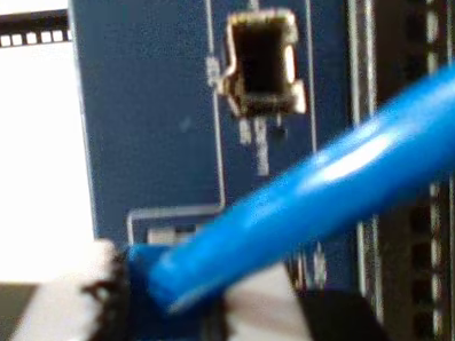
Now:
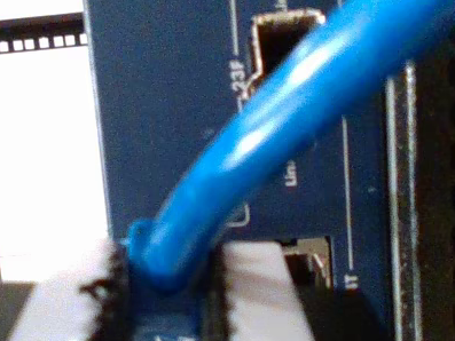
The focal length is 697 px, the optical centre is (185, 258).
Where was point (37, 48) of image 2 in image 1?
[24, 43]
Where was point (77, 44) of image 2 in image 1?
[64, 39]
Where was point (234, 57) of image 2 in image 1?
[210, 54]
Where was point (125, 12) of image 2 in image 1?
[108, 11]
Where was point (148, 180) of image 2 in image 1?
[130, 168]
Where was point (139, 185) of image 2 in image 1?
[122, 173]
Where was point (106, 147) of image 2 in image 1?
[90, 137]
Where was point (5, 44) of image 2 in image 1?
out of view
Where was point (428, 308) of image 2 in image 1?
[388, 285]
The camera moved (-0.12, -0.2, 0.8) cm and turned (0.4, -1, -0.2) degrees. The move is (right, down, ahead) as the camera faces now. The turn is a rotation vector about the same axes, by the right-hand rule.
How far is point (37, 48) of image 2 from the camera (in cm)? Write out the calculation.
In image 1: (24, 43)
Lens distortion: small
Without the rotation = (24, 43) rotated by (-0.4, 1, 0.2) degrees = (38, 49)
Shift in x = 38 − 37 = 1 px, too small to triangulate
Depth ≈ 74.7 cm
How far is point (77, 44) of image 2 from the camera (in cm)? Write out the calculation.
In image 1: (64, 39)
Lens distortion: small
Without the rotation = (64, 39) rotated by (-0.4, 1, 0.2) degrees = (77, 45)
Shift in y = 45 − 44 = 1 px, too small to triangulate
Depth ≈ 74.6 cm
